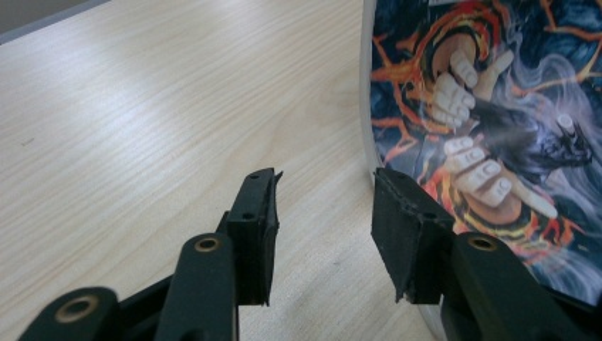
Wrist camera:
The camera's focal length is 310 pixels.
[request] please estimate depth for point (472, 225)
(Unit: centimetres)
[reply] 13.9 cm
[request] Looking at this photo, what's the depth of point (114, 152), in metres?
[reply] 0.206 m
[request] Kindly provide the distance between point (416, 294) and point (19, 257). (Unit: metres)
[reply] 0.200 m
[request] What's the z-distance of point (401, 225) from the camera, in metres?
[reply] 0.082 m
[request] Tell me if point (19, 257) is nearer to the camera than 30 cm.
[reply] yes
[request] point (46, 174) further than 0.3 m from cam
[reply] no
